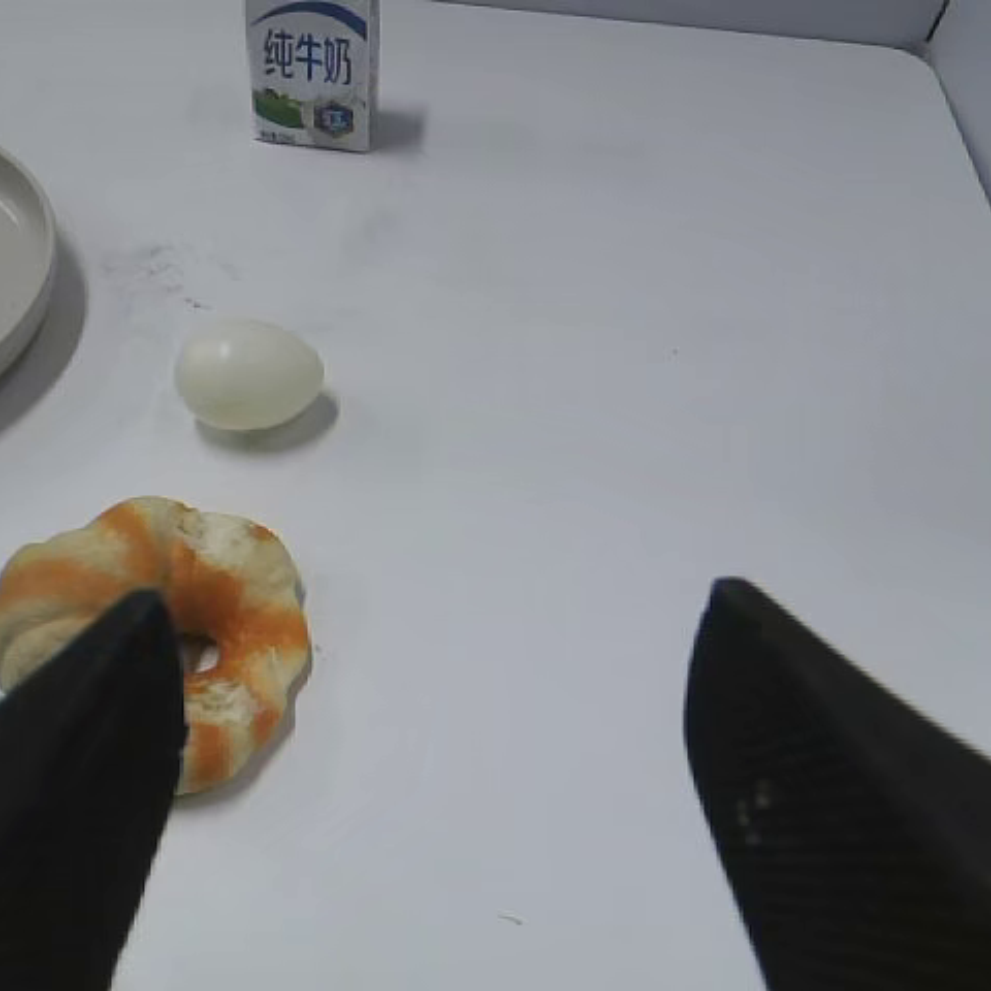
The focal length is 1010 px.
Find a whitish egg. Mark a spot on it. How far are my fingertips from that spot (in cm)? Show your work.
Where the fingertips would meet: pixel (442, 670), depth ~ 12.1 cm
Whitish egg: pixel (252, 374), depth ~ 39.4 cm
Forward = object depth - fingertip depth = 39.4 - 12.1 = 27.3 cm
Right of the fingertips ~ -7.6 cm
Down from the fingertips ~ -5.8 cm
Distance = sqrt(forward**2 + right**2 + down**2) = sqrt(27.3**2 + (-7.6)**2 + (-5.8)**2) = 28.9 cm
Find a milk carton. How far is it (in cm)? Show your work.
Location: (314, 71)
Edge pixels: (250, 76), (376, 76)
Size in pixels = 376 - 250 = 126 px
Actual size ~ 6.5 cm
Depth = focal length * actual size / size in pixels = 1010 * 6.5 / 126 = 52.1 cm
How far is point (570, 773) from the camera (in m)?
0.34
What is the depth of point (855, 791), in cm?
7.9
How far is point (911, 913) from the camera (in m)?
0.07
